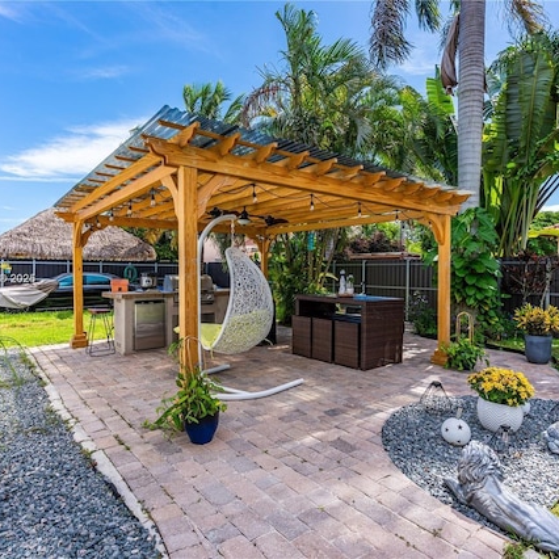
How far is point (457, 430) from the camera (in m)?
3.215
